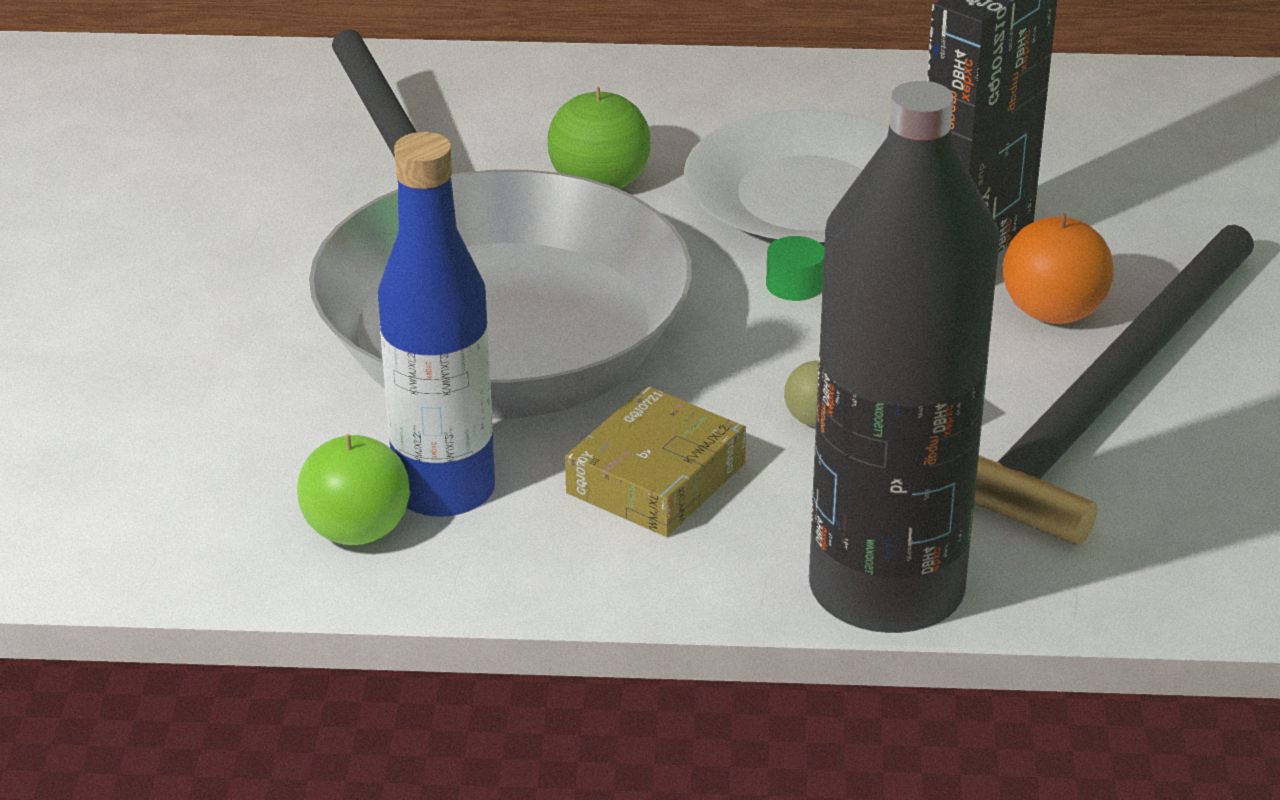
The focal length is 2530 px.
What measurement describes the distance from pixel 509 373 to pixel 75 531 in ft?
0.934

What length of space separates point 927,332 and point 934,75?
36.7 cm

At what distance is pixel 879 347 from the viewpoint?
1.272 metres

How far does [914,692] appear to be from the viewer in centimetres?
226.1

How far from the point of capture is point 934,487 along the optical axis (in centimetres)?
132.5

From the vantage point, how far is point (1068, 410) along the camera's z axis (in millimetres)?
1501

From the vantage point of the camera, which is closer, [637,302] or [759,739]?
[637,302]

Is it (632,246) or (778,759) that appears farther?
(778,759)

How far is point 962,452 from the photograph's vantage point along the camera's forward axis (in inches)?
52.07

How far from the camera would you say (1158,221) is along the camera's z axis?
5.619 ft

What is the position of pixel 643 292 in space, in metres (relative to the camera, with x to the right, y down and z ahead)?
(0.002, -0.069, 1.635)

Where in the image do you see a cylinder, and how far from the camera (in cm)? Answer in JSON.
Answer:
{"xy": [795, 268], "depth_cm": 162.3}

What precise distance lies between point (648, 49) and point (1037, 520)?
2.018 ft

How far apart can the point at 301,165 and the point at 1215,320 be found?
636 millimetres

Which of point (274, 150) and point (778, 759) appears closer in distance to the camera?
point (274, 150)

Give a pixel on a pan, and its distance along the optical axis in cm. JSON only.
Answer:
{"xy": [535, 260], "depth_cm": 167.0}

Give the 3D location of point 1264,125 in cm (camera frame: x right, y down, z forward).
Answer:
(44.8, -19.7, 181.4)

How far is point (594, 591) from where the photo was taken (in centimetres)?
141.1

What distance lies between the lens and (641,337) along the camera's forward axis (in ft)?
5.248
